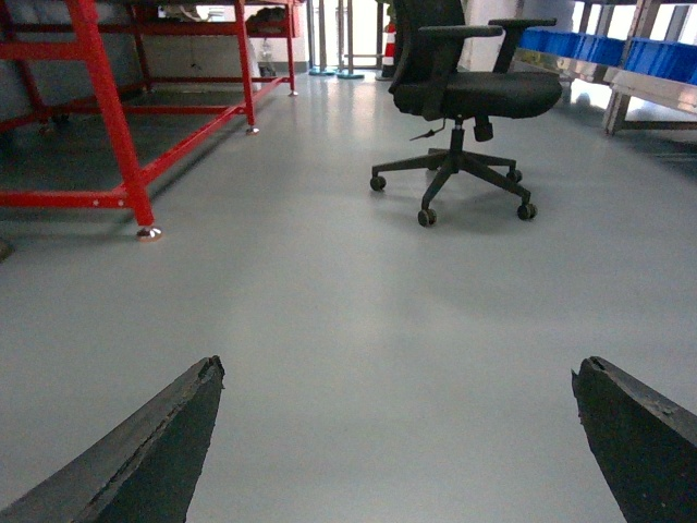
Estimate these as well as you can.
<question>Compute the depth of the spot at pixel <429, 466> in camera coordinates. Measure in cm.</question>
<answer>Approx. 72.9 cm</answer>
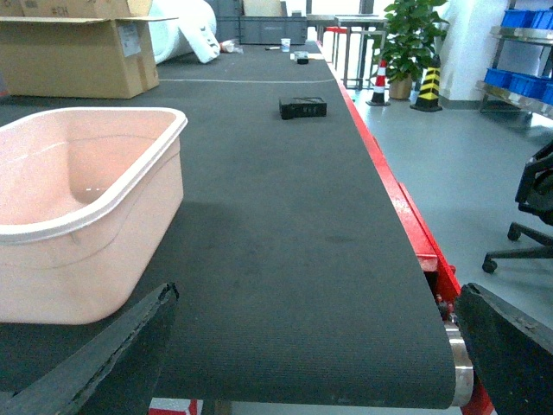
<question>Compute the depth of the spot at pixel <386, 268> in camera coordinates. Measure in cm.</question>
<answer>Approx. 43.8 cm</answer>
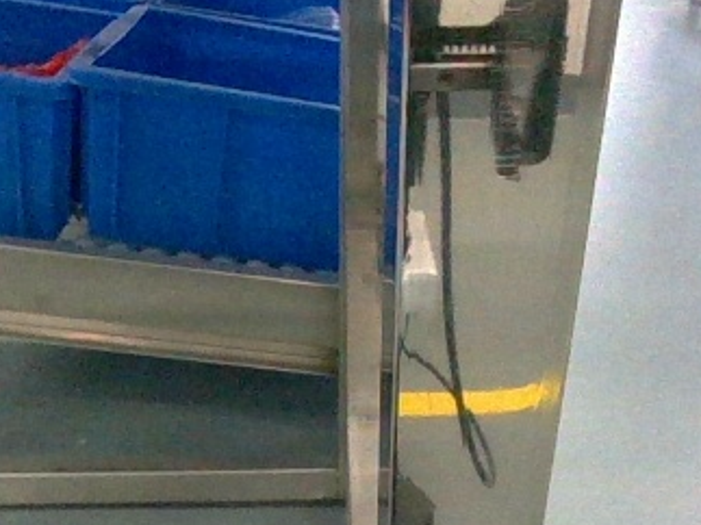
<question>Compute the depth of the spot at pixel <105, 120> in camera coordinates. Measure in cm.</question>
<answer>Approx. 83.0 cm</answer>
